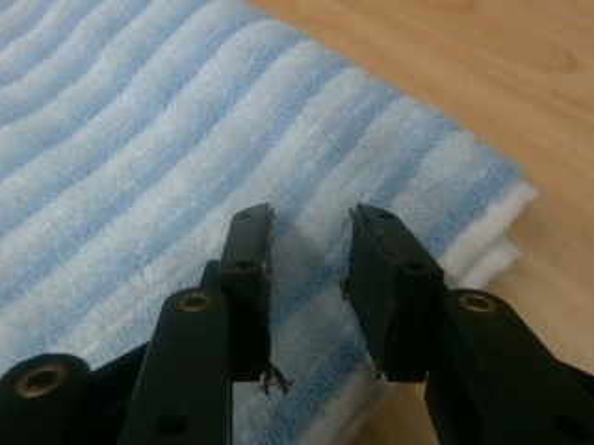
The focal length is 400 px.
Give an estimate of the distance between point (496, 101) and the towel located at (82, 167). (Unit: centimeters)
14.1 centimeters
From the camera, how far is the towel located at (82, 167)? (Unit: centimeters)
12.9 centimeters, roughly.
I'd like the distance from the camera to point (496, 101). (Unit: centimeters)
Point (496, 101) sits about 14.1 centimeters away.
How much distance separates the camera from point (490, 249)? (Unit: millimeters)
I'd estimate 97 millimeters.
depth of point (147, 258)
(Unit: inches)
Roughly 4.1 inches from the viewpoint.
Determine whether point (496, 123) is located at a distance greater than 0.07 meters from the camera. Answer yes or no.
yes
